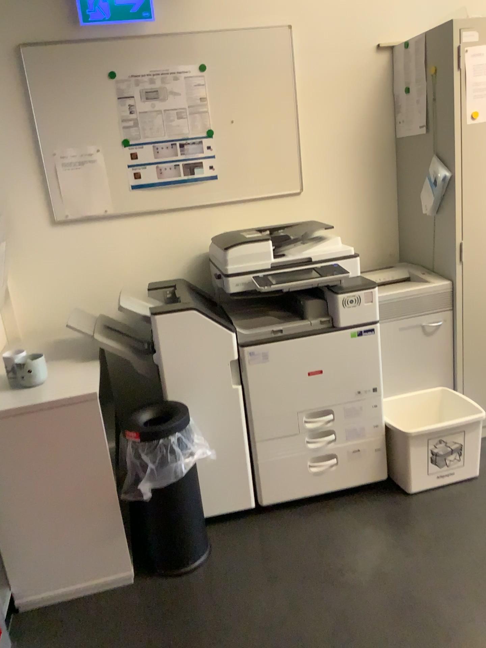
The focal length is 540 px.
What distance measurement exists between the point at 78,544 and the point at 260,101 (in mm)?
2035

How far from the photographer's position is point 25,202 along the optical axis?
241cm

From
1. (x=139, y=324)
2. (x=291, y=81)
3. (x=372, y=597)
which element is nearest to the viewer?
(x=372, y=597)

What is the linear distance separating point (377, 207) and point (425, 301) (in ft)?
2.03

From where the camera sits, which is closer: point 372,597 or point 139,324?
point 372,597

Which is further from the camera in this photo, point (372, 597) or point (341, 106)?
point (341, 106)

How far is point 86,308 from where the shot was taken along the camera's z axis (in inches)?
102

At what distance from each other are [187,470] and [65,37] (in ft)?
6.11

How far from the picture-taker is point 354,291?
7.11 ft

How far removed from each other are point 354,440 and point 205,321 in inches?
33.0

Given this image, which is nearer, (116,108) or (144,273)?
(116,108)

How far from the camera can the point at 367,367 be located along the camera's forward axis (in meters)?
2.20

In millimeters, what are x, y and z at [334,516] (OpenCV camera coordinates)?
(383, 828, 2234)

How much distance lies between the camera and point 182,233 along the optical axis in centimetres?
261

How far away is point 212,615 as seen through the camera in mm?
1803

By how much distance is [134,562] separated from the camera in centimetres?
204

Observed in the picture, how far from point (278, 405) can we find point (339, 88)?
1569mm

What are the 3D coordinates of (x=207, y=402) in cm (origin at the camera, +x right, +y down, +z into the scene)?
(-14, 34, 212)

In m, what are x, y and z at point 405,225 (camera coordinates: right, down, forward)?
(0.84, -0.47, 2.78)

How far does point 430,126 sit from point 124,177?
141 centimetres

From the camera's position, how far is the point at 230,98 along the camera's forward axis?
2.50 m

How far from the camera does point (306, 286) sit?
2.17 metres

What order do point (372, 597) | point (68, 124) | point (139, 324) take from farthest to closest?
1. point (68, 124)
2. point (139, 324)
3. point (372, 597)
